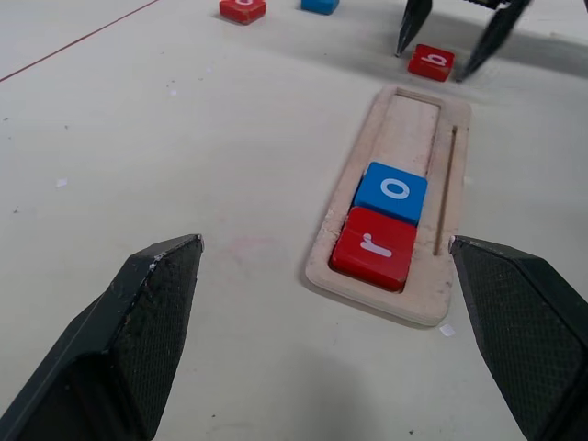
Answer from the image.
### Let me know the depth of the surface at 257,426. No need to be exact. Spell it out.
Twelve centimetres

### distance from camera to the surface at 310,239? No need to be exact. Spell it out.
Seventeen centimetres

### what depth is the surface at 403,299 at
No need to be exact. Spell it out.
Fifteen centimetres

### What is the depth value of the surface at 394,344? No need to be exact. Spell it out.
Fourteen centimetres

### Which sits further from the lens, the surface at 356,177 or the surface at 387,69?
The surface at 387,69

